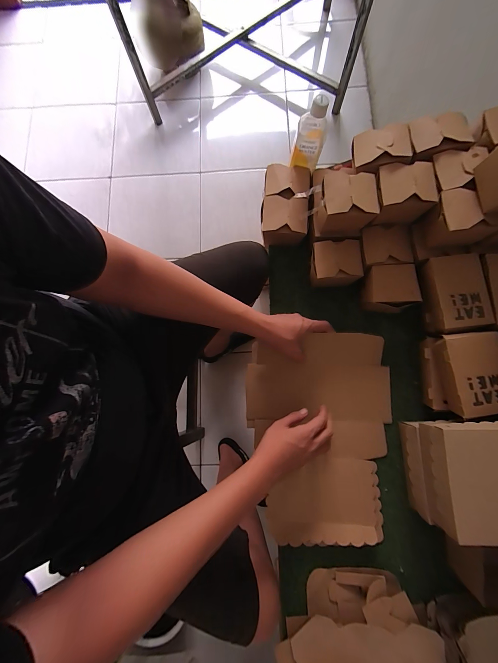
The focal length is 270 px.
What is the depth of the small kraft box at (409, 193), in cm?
52.6
